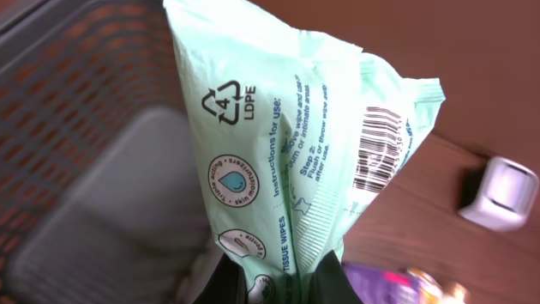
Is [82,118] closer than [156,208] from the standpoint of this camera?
Yes

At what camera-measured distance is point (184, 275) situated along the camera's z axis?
429 millimetres

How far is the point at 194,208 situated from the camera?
470 millimetres

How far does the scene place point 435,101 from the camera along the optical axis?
0.278 ft

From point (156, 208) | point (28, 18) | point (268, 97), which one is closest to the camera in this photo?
point (268, 97)

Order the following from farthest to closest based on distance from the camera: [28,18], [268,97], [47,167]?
1. [47,167]
2. [28,18]
3. [268,97]

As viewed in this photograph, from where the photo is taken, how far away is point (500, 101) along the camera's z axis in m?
0.52

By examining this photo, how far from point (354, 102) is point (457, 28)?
1.673ft

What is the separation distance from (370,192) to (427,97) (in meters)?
0.04

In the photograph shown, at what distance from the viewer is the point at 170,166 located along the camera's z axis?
48.9 centimetres

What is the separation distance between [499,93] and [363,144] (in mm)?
594

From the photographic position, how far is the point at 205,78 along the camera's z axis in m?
0.06

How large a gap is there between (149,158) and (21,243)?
211 millimetres

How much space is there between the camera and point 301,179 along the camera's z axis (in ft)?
0.21

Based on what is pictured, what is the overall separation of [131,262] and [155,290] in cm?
5.7

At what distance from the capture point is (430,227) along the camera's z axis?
0.56 m

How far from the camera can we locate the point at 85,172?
1.477ft

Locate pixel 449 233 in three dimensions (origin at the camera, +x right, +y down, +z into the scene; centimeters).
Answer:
(36.8, 16.6, 56.3)

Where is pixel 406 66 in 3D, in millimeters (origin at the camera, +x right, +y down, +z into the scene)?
(272, -170, 551)

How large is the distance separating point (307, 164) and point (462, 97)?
620mm

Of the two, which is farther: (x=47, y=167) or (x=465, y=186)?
(x=465, y=186)

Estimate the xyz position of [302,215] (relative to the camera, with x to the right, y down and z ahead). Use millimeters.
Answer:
(8, 15, 67)

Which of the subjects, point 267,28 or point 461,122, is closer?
point 267,28
